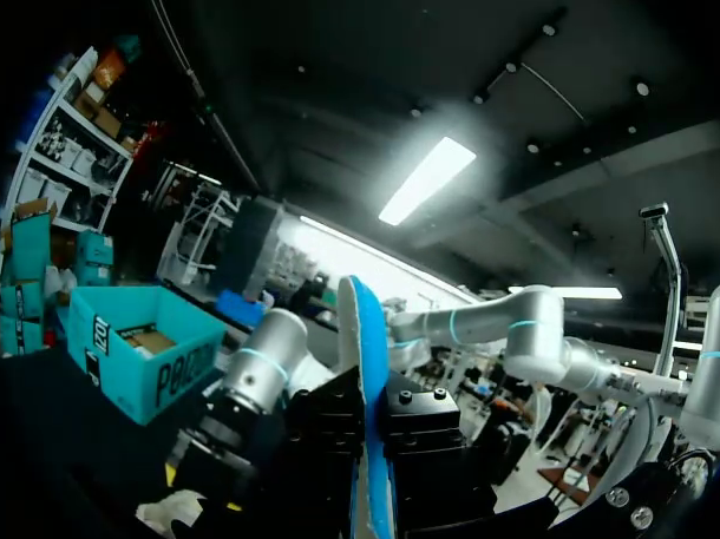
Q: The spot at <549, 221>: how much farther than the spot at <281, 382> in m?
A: Depth-wise, the spot at <549, 221> exceeds the spot at <281, 382> by 2.12 m.
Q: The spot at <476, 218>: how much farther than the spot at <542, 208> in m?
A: Depth-wise, the spot at <476, 218> exceeds the spot at <542, 208> by 0.59 m.
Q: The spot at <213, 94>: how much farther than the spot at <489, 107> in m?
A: Depth-wise, the spot at <213, 94> exceeds the spot at <489, 107> by 0.79 m.
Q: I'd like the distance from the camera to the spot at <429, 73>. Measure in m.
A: The estimated depth of the spot at <429, 73> from the camera is 1.55 m.
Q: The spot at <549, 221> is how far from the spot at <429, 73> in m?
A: The spot at <429, 73> and the spot at <549, 221> sit about 2.31 m from each other.
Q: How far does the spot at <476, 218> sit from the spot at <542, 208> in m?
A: Going straight from the spot at <542, 208> to the spot at <476, 218> covers 0.91 m.
